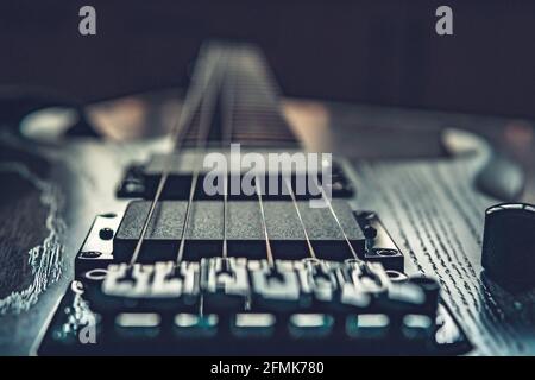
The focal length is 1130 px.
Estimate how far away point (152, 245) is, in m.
0.32
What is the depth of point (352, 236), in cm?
32.0
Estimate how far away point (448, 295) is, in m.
0.31
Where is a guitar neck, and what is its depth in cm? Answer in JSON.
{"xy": [243, 101], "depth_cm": 52.5}
